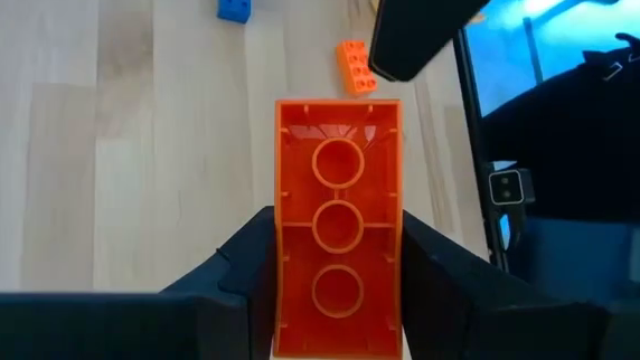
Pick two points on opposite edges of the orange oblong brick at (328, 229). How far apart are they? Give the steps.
Real size ≈ 3.1 cm
Edge pixels: (276, 229), (401, 229)
Size in pixels = 401 - 276 = 125 px
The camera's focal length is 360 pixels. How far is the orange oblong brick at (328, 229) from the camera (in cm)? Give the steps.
Distance = focal length * real size / size in pixels = 360 * 3.1 / 125 = 8.9 cm
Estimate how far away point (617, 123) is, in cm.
68.1
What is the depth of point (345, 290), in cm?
8.9
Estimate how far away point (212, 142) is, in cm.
35.9
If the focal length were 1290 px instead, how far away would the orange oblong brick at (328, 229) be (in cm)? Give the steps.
Distance = focal length * real size / size in pixels = 1290 * 3.1 / 125 = 32.0 cm
